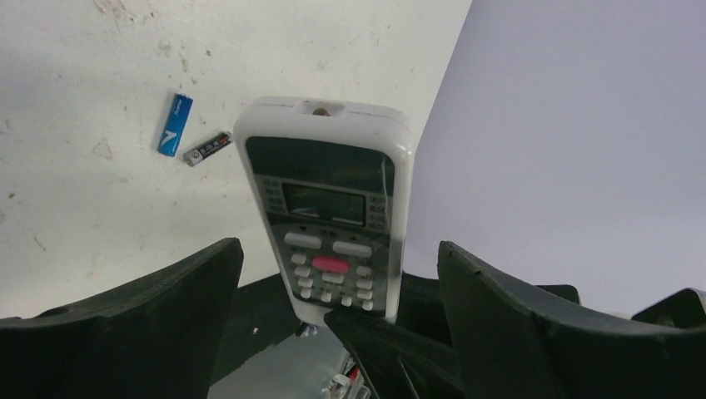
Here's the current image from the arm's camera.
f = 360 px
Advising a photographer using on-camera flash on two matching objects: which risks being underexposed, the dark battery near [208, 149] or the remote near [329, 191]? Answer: the dark battery
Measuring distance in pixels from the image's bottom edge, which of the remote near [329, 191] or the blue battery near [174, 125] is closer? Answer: the remote
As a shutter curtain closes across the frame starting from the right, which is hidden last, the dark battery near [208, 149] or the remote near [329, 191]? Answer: the dark battery
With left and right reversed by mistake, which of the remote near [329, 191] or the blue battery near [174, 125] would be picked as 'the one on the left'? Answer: the remote
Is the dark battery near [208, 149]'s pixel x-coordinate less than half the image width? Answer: yes
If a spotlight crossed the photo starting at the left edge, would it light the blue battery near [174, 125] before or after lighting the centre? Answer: before
